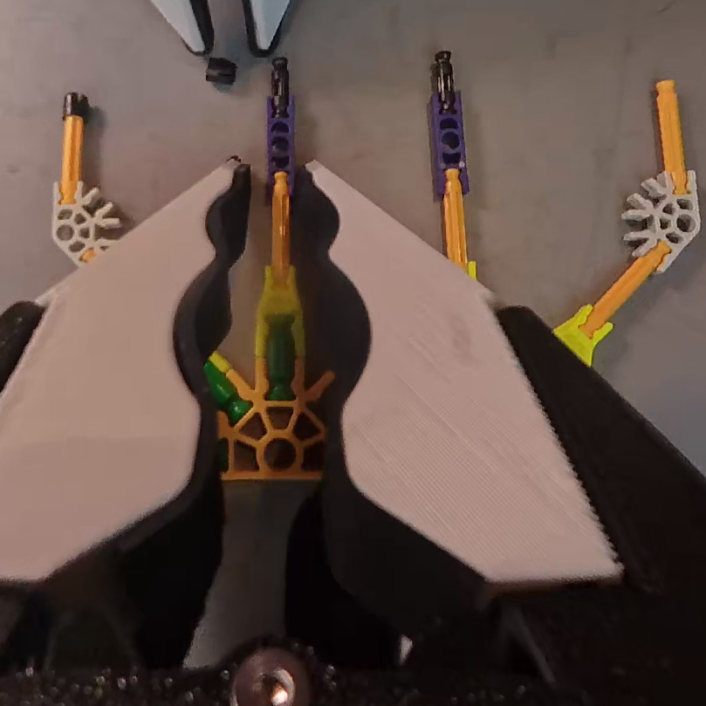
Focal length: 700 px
Between pixel (545, 662) and pixel (318, 647), which is at greater depth? pixel (318, 647)
how far between pixel (398, 259) and pixel (77, 501)
Use m. Number only. 0.06
Guess how far pixel (472, 255) is from the lens. Use m. Number only. 0.15
Farther one, pixel (77, 501) or pixel (398, 259)? pixel (398, 259)
